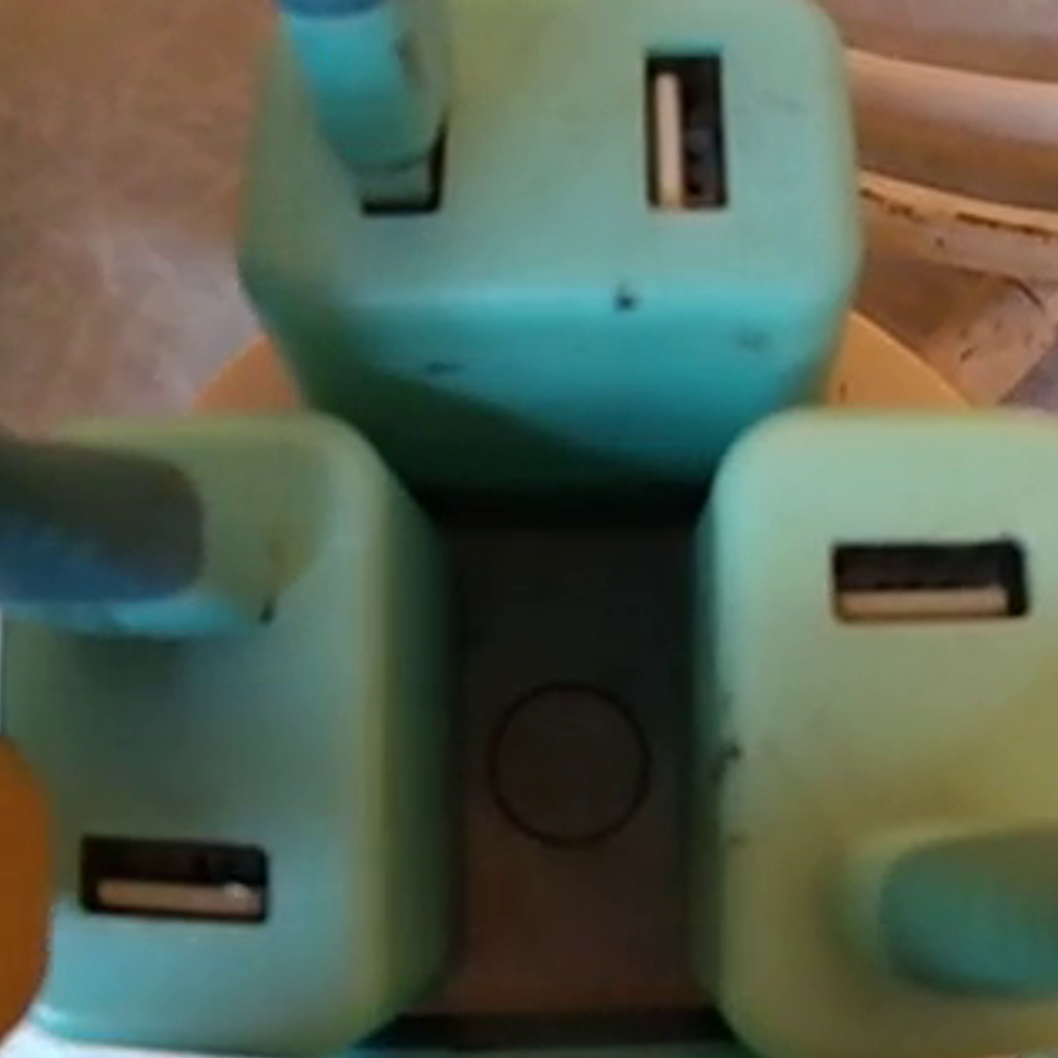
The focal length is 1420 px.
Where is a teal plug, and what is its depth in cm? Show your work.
Location: (621, 272)
Edge pixels: (242, 244), (858, 233)
Size in the image = sqrt((858 - 242)**2 + (244 - 233)**2) = 616 px
Real size ~ 3.8 cm
Distance = focal length * real size / size in the image = 1420 * 3.8 / 616 = 8.8 cm
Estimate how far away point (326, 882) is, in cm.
7.8
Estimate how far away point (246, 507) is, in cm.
8.4
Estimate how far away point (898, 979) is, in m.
0.074
